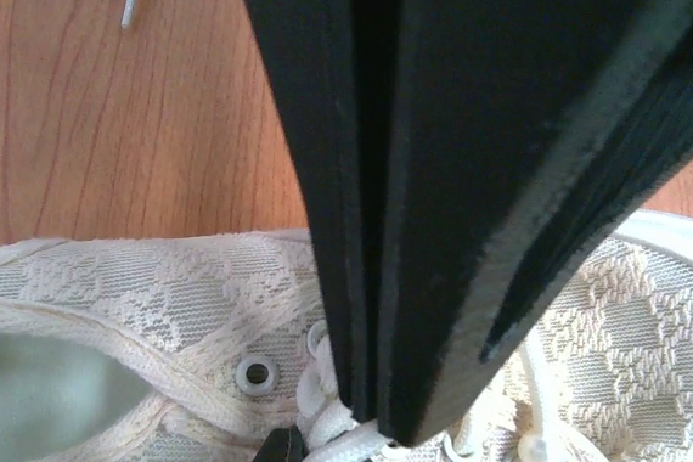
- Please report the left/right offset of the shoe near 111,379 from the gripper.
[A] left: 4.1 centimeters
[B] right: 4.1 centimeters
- [A] left: 4.1 centimeters
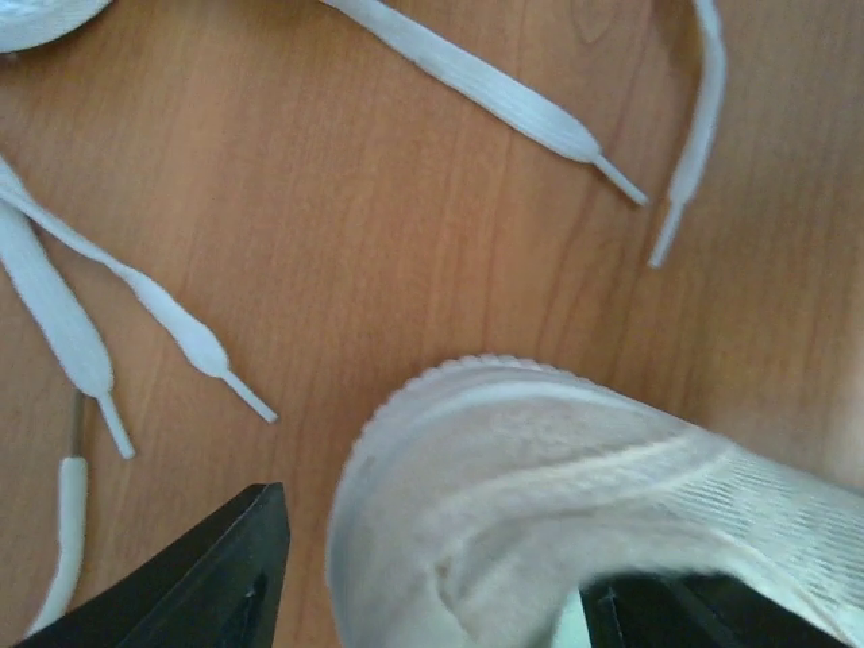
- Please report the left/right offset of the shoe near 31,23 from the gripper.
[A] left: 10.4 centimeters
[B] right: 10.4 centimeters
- [A] left: 10.4 centimeters
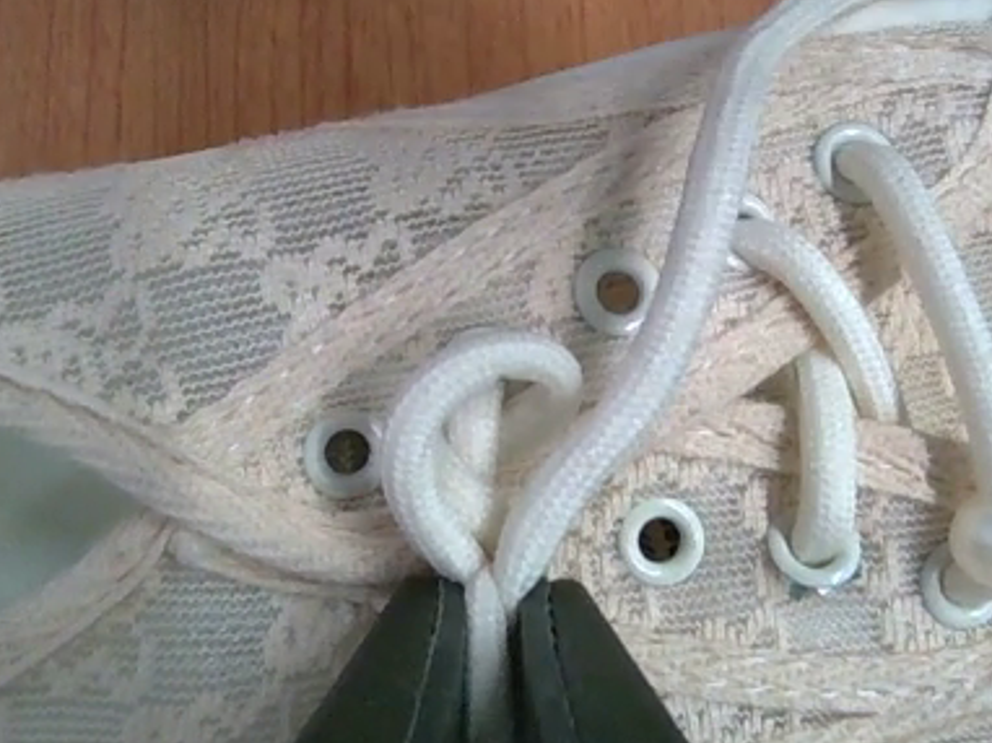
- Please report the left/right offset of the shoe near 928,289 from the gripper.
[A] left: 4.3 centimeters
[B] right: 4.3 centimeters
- [B] right: 4.3 centimeters
